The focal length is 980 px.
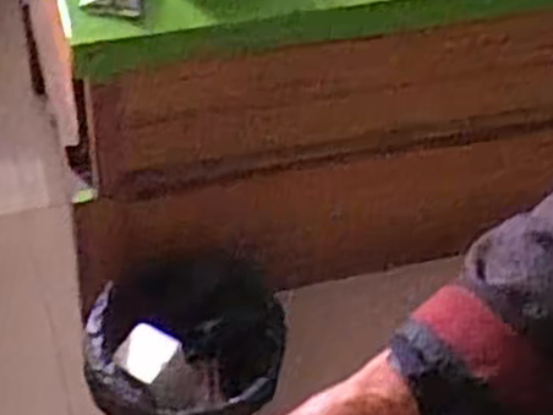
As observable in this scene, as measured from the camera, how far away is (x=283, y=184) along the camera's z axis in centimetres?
139.2

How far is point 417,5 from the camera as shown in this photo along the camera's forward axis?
46.79 inches

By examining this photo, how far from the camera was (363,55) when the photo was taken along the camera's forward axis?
1.233 meters

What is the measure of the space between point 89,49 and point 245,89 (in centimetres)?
21.5

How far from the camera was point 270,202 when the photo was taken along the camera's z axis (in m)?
1.415

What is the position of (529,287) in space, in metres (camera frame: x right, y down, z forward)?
(0.123, 0.039, 0.483)

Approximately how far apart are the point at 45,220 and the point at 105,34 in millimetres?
936

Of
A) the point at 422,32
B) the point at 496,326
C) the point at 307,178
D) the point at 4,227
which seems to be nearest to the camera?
the point at 496,326

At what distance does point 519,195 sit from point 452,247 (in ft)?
0.486

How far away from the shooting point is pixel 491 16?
48.62 inches

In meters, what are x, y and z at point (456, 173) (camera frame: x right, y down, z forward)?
(0.267, -0.050, 1.469)

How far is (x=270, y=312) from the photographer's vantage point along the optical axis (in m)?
1.375

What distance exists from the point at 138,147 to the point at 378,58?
1.070 ft

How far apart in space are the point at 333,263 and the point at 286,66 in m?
0.458

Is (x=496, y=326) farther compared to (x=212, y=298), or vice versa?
(x=212, y=298)

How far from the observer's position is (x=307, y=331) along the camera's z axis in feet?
5.486

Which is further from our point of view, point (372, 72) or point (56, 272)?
point (56, 272)

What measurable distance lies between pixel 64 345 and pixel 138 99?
0.923 meters

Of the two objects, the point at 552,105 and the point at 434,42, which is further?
the point at 552,105

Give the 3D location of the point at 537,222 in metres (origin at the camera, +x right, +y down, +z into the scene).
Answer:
(0.131, 0.008, 0.500)

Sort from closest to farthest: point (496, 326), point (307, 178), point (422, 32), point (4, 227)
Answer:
point (496, 326)
point (422, 32)
point (307, 178)
point (4, 227)

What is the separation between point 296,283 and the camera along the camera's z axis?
62.69 inches

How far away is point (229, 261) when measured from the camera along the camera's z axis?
4.898 feet
